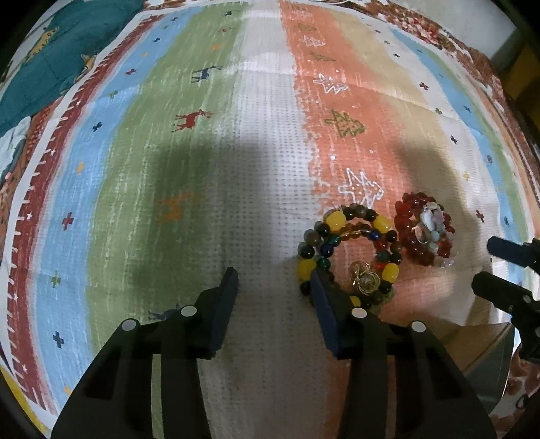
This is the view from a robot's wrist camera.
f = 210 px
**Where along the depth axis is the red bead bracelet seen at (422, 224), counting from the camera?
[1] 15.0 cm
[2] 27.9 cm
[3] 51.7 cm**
1

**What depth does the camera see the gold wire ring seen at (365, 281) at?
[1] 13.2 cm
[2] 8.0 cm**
1

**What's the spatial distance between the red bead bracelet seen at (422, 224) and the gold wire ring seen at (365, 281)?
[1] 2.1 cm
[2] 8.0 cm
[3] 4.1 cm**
2

